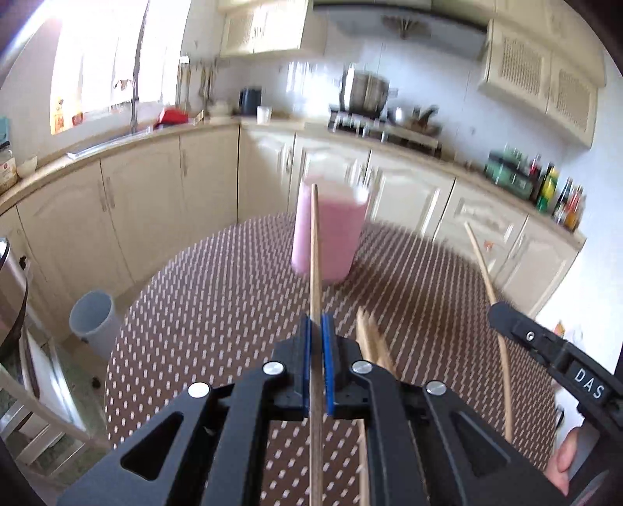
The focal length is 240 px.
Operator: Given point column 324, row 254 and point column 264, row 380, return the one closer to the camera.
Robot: Point column 264, row 380
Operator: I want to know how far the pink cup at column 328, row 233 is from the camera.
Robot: Roughly 271 millimetres
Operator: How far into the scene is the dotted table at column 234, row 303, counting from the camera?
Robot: Roughly 258 millimetres
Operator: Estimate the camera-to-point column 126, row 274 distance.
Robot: Roughly 958 millimetres
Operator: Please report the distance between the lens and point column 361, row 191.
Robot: Roughly 284 millimetres
